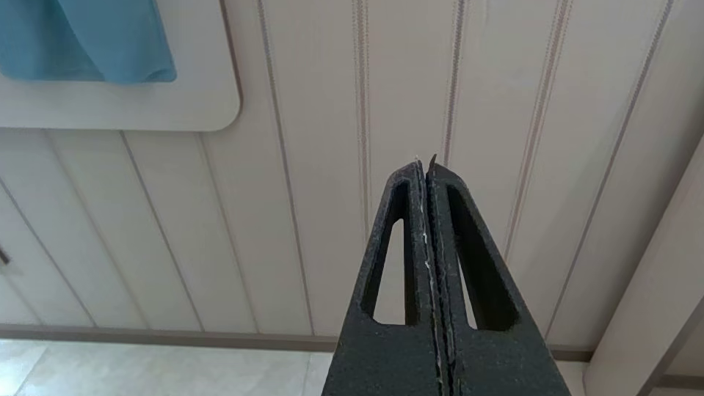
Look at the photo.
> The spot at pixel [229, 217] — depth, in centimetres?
Looks like 76.1 centimetres.
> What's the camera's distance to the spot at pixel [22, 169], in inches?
Its depth is about 28.9 inches.
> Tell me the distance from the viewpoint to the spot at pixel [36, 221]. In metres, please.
Looks like 0.813 metres.
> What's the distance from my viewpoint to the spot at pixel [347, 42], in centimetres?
Maybe 54.5 centimetres.
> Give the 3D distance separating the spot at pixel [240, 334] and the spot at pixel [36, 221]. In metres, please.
0.447 metres or so.
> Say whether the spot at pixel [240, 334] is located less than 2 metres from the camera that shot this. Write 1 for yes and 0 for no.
1
